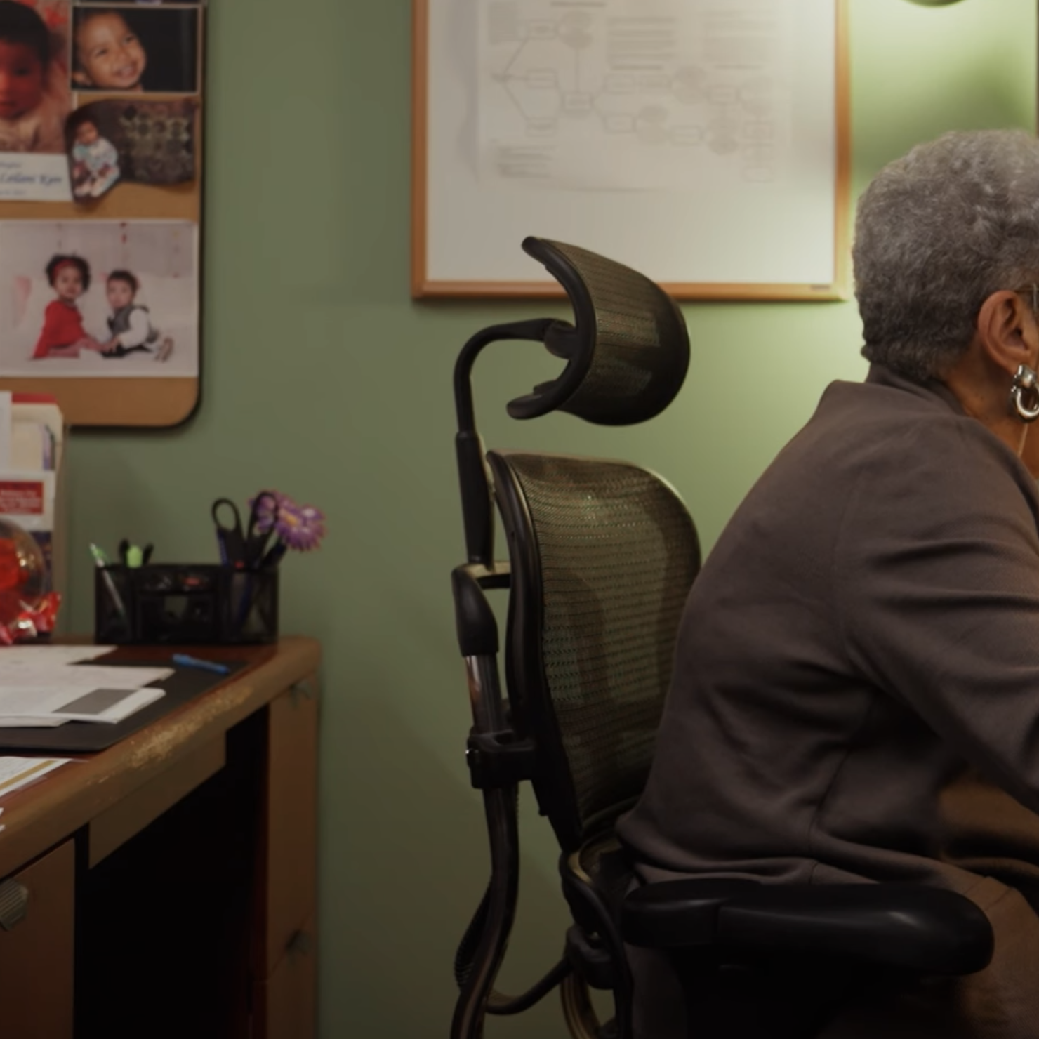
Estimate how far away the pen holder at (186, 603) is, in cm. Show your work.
Endpoints: (95, 603), (277, 603)
Actual span ~ 24.6 cm
Span in pixels = 277 - 95 = 182 px
Focal length ~ 1590 px
Distance from the camera = focal length * actual span / span in pixels = 1590 * 24.6 / 182 = 214.9 cm
